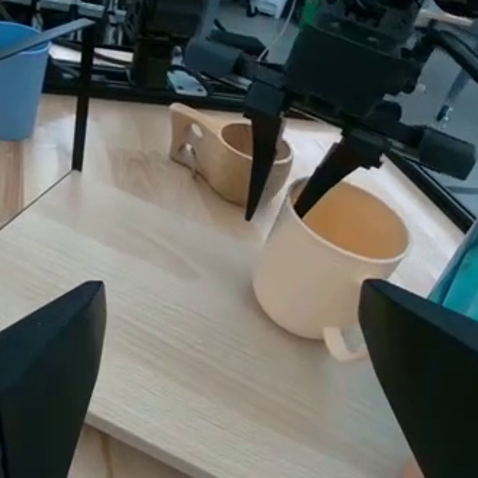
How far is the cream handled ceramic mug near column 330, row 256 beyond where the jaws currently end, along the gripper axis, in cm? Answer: I'd say 15.7 centimetres.
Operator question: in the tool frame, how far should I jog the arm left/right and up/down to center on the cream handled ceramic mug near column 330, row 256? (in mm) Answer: You'd move 74 millimetres right and 63 millimetres down.
